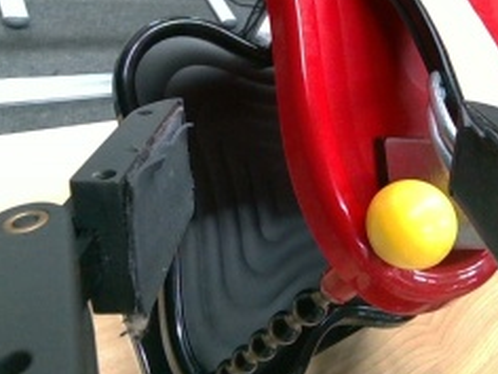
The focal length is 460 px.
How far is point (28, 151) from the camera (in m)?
0.480
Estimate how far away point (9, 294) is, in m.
0.057
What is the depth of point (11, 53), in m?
1.306
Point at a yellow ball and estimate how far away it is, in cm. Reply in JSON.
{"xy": [412, 220], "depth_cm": 15.4}
